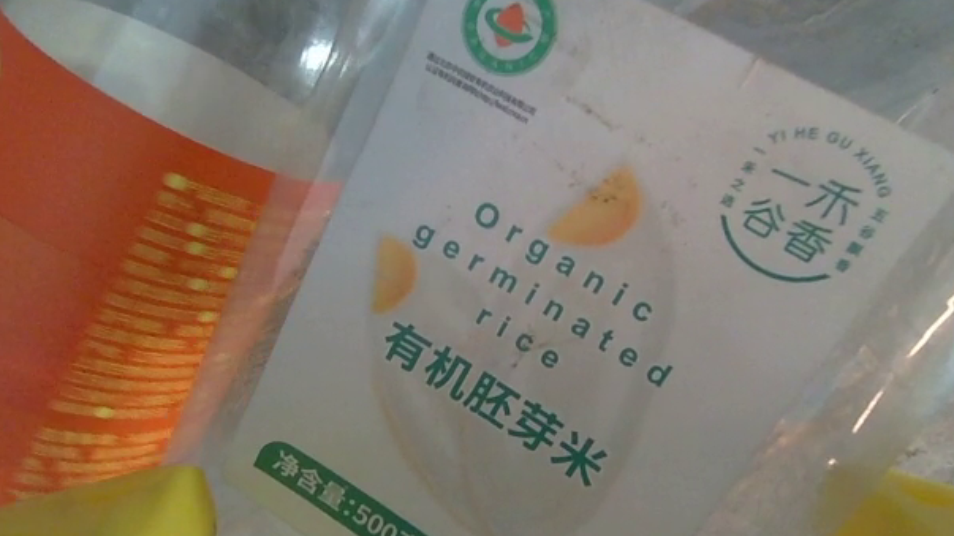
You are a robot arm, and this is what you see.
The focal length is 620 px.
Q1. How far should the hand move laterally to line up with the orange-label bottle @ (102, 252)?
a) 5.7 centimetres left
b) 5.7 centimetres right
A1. a

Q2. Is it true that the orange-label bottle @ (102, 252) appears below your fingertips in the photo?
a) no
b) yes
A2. a

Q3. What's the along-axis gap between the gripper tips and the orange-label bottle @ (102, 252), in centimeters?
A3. 0.9 centimetres

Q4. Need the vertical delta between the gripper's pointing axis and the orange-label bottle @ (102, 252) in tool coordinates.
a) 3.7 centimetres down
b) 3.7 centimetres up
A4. b

